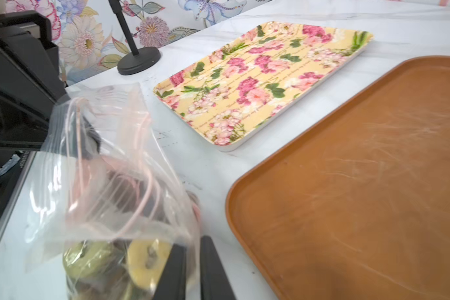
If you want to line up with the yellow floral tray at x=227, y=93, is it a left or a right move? Right
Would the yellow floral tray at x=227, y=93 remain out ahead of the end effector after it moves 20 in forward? No
